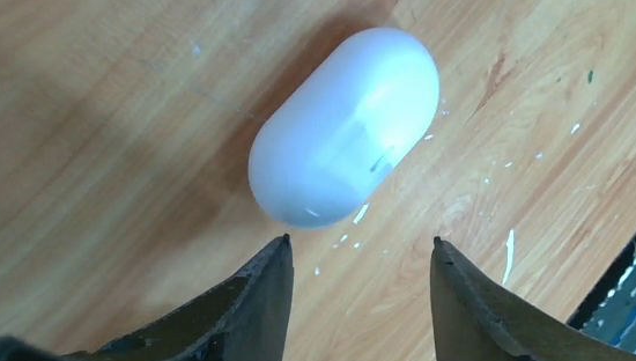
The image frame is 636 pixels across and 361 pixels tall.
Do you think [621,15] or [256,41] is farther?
[621,15]

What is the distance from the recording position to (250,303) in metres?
0.095

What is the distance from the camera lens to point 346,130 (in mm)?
132

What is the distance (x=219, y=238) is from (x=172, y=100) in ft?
0.151

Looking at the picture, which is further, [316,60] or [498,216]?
[498,216]

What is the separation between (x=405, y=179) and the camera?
0.188m

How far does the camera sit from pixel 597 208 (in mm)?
277

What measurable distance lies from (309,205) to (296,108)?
0.026 metres

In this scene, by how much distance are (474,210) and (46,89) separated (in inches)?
6.57

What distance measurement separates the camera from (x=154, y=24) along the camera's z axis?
0.407 ft

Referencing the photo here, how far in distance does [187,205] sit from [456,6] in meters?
0.109

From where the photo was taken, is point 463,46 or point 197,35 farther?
point 463,46

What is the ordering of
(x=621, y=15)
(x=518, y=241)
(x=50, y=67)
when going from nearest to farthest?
(x=50, y=67)
(x=621, y=15)
(x=518, y=241)

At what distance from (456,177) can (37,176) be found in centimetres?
14.5

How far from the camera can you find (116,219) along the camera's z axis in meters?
0.139

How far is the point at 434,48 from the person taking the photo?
169 millimetres

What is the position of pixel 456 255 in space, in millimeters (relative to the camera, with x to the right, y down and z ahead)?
(36, 19, 127)

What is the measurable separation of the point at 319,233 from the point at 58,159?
0.276 feet

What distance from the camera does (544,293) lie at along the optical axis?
0.930ft

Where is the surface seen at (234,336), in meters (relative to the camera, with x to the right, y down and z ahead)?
(-0.013, 0.025, 0.081)

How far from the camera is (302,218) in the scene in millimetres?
140

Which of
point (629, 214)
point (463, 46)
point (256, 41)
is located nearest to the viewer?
point (256, 41)

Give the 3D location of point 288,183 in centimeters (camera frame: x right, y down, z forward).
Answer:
(-0.7, 0.1, 13.3)
